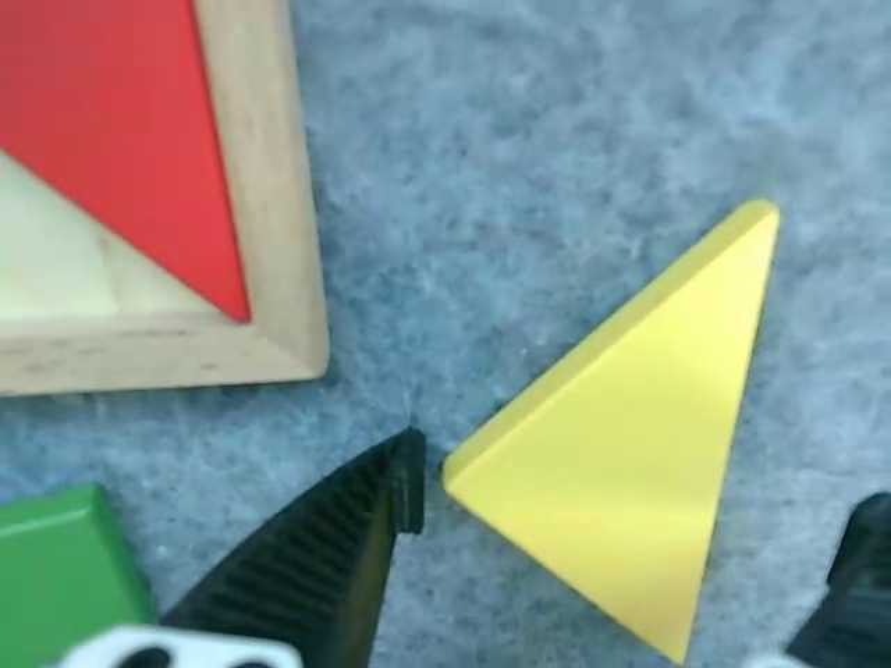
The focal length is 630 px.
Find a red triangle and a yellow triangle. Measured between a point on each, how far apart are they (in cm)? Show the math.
Red triangle: pixel (106, 114), depth ≈ 7.8 cm
Yellow triangle: pixel (595, 472), depth ≈ 10.5 cm
Offset across the image ≈ 8.3 cm
Depth offset = 10.5 − 7.8 = 2.7 cm
Distance = √(offset across the image² + depth offset²) = √(8.3² + 2.7²) = 8.7 cm
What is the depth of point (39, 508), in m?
0.107
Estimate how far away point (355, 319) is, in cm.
10.2
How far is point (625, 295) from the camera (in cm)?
10.2
